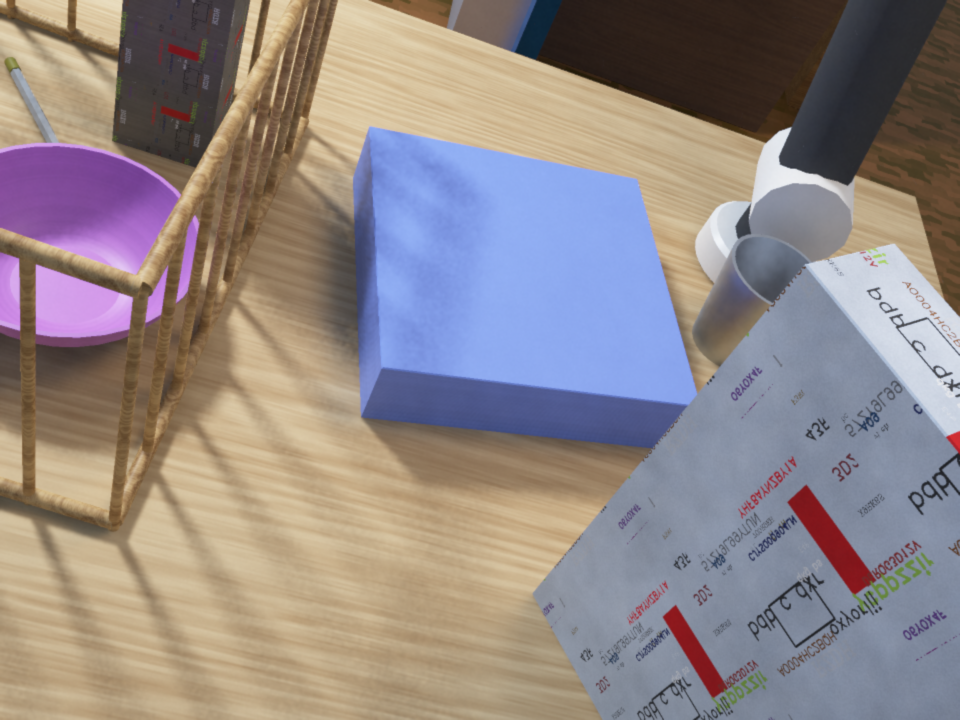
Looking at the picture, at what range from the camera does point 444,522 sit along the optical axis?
0.637m

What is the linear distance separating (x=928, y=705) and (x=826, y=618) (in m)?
0.051

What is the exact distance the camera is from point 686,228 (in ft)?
2.970

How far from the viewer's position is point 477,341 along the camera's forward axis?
0.664 meters

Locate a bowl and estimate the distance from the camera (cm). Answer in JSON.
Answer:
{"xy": [88, 223], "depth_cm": 67.6}

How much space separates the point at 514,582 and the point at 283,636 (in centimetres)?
14.7

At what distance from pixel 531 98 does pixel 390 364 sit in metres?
0.418

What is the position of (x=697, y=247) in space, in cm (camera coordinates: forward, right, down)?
(88.2, 18.8, -9.7)

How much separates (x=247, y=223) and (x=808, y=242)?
43.5cm

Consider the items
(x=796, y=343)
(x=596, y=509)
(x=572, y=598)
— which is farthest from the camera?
(x=596, y=509)

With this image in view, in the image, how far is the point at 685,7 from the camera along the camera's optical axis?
6.771 feet

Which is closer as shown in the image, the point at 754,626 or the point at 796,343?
the point at 796,343

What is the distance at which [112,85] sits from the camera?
77.9 cm

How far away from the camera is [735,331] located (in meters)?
0.773

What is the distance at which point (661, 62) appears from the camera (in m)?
2.162

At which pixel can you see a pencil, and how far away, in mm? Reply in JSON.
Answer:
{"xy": [30, 100], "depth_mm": 730}

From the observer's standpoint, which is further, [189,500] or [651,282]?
[651,282]

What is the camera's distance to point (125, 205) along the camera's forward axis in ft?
2.222

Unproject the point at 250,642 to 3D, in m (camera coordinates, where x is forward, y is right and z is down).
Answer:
(0.551, -0.124, 0.153)
